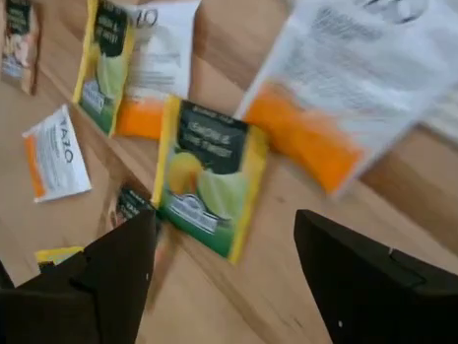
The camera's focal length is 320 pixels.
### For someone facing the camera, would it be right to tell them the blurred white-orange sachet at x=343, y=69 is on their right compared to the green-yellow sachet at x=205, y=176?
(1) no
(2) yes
1

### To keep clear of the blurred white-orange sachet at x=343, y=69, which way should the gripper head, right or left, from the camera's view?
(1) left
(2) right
1

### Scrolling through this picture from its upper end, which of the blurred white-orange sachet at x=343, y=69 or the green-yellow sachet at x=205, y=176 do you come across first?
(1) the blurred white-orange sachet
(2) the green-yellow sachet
1

